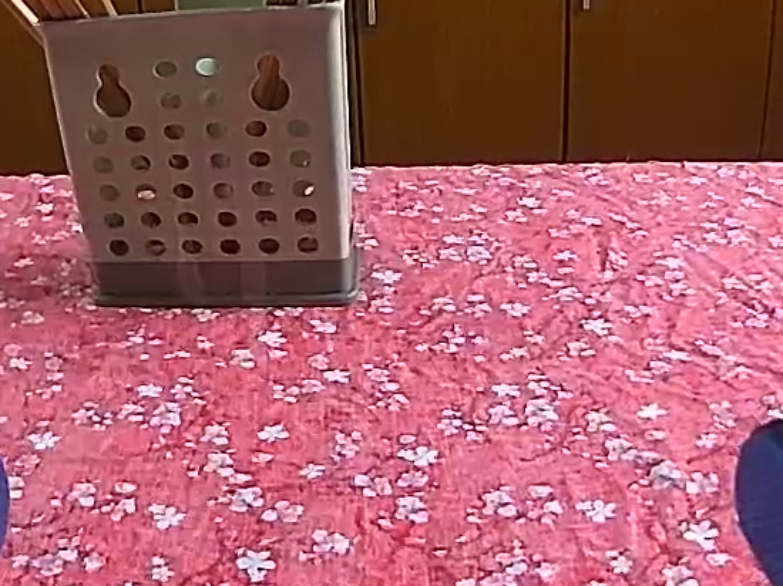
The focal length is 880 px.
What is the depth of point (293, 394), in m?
0.346
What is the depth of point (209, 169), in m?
0.384
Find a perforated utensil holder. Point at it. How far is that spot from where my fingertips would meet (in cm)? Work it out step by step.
Where the fingertips would meet: at (381, 426), depth ≈ 12.9 cm
Perforated utensil holder: at (205, 128), depth ≈ 37.5 cm
Ahead = object depth − fingertip depth = 37.5 − 12.9 = 24.6 cm
Right of the fingertips ≈ -7.4 cm
Down from the fingertips ≈ -6.0 cm
Distance = √(ahead² + right² + down²) = √(24.6² + (-7.4)² + (-6.0)²) = 26.4 cm
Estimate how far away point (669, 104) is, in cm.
160.5
